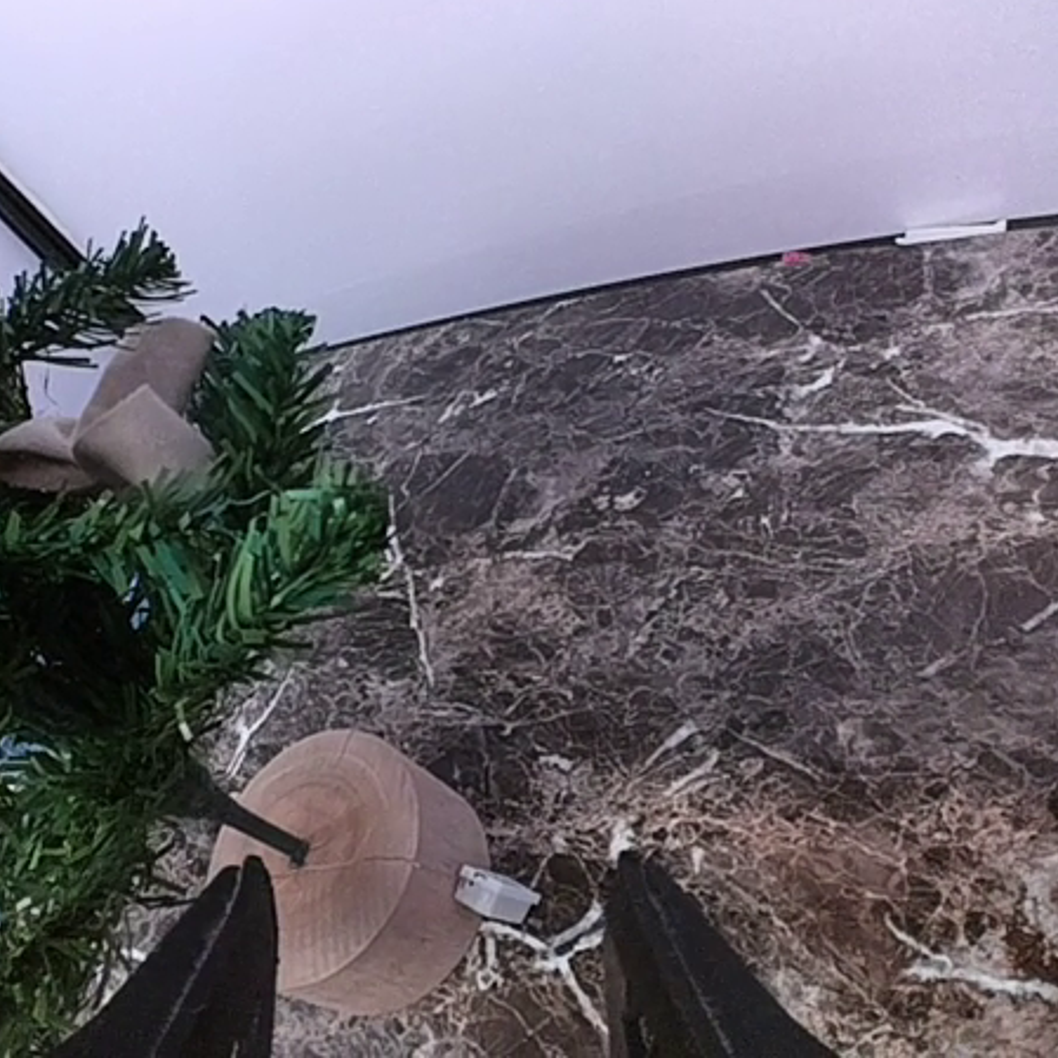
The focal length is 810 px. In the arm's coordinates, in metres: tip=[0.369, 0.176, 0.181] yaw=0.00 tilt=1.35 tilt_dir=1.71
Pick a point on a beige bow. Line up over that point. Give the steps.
Beige bow: pixel (107, 427)
Going straight down, the gripper lands at: (763, 1039)
Error right in the image ≈ -0.069 m
Error up in the image ≈ 0.111 m
Image right, in the arm's axes = (cos(yaw), sin(yaw)) = (cos(0.00), sin(0.00)) = (1.000, 0.000)
Image up, in the arm's axes = (-sin(yaw), cos(yaw)) = (0.000, 1.000)
Move = error right × image right + error up × image up = -0.069 × (1.000, 0.000) + 0.111 × (0.000, 1.000) = (-0.069, 0.111) m
New position = tip + move = (0.369, 0.176) + (-0.069, 0.111) = (0.300, 0.287) m
Distance to move = √((-0.069)² + 0.111²) = 0.131 m
Lined up already (within 0.02 m)? 0.131 ≥ 0.02, so no
